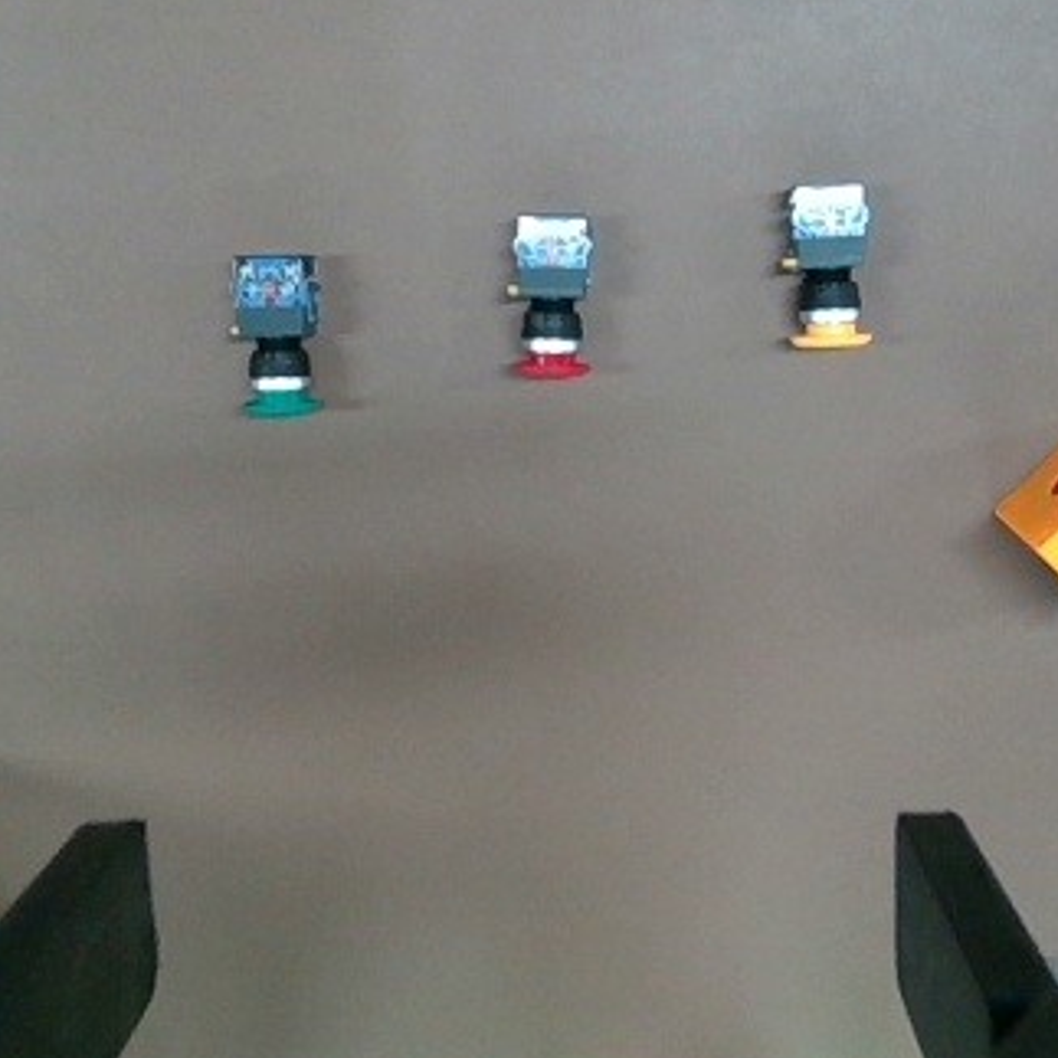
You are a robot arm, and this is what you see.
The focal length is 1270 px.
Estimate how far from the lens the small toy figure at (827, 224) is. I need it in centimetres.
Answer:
59.8 centimetres
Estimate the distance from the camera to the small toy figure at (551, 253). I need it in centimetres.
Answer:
60.6 centimetres
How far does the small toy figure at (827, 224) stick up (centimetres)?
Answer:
2.9 centimetres
